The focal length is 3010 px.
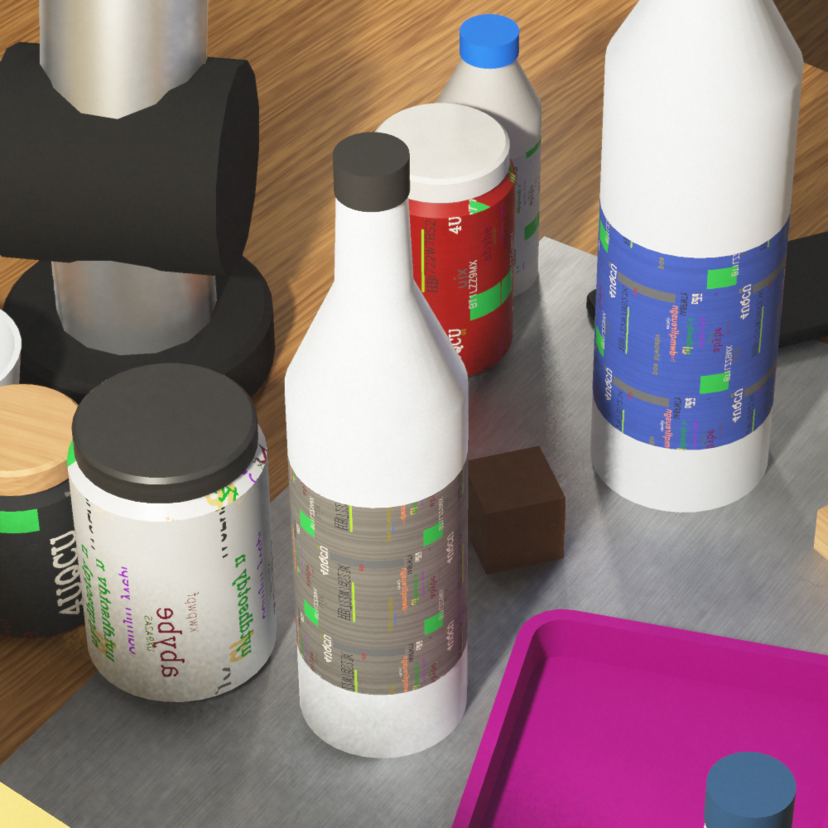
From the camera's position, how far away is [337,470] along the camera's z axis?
1.228 meters

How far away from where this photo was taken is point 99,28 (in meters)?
1.403

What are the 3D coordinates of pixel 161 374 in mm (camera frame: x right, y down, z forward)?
(-111, -17, 1325)

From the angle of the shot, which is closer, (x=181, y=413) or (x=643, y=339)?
(x=181, y=413)

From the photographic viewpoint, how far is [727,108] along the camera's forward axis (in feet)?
4.278

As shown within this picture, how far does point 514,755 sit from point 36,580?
23.1 centimetres

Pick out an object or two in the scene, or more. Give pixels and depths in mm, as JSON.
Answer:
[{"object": "jar", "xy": [173, 531], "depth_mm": 1286}, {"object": "block", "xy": [515, 510], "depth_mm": 1402}]

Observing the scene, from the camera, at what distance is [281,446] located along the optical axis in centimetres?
149.6

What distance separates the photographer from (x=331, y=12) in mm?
1796

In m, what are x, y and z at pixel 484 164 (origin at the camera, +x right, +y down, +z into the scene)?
(0.034, -0.121, 1.457)

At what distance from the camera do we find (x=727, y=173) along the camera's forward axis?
1.325 metres

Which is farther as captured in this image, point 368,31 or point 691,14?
point 368,31

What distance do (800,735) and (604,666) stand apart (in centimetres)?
9.5

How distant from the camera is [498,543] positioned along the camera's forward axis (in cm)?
141.2

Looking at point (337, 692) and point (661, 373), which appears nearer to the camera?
point (337, 692)

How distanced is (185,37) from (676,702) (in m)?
0.387

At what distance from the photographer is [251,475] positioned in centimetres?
130.0

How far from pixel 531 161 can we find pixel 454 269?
0.301ft
